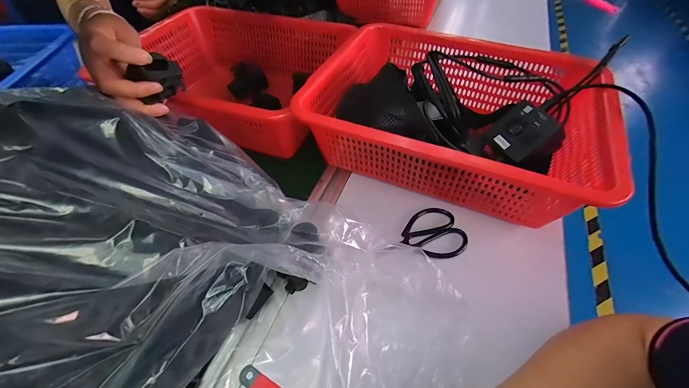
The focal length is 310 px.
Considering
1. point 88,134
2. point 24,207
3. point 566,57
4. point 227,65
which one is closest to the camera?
point 24,207

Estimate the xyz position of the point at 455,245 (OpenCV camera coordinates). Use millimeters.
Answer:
(143, 65, 402)

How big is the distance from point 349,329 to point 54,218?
28.2 centimetres

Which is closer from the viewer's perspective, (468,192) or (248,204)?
(248,204)

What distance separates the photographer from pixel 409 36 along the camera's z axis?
1.792 feet

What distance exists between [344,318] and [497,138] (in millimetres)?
335

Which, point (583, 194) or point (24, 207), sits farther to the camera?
point (583, 194)

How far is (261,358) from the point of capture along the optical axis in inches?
12.28

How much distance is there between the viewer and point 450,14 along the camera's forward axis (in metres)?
1.345

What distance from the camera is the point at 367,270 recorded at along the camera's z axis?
13.87 inches

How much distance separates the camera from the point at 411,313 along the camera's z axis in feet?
1.117

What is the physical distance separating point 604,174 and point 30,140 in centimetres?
54.3

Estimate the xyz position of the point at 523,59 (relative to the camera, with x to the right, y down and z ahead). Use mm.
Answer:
(275, -207, 484)

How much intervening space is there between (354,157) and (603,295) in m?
1.196

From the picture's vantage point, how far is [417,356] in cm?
31.9

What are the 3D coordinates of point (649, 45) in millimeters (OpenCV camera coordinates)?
(1819, -884, 1876)

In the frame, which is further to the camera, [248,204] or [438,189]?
[438,189]

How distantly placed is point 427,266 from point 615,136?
258mm

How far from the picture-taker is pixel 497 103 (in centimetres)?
54.1

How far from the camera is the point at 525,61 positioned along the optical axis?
48.4 cm

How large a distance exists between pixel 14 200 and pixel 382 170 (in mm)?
372

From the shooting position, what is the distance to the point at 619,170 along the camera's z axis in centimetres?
32.7

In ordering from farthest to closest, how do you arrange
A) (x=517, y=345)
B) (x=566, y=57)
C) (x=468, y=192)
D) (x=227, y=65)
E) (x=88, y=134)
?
(x=227, y=65) → (x=566, y=57) → (x=468, y=192) → (x=517, y=345) → (x=88, y=134)
